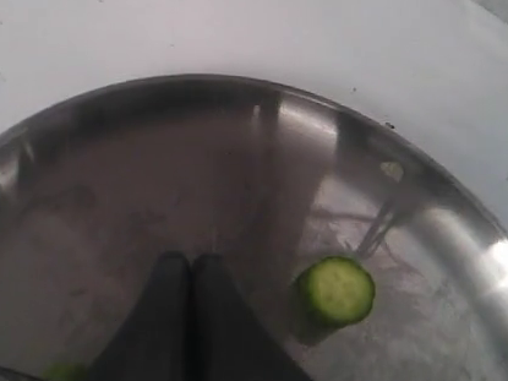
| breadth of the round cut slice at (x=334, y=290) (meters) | 0.03 |
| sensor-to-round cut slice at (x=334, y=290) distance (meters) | 0.21 |
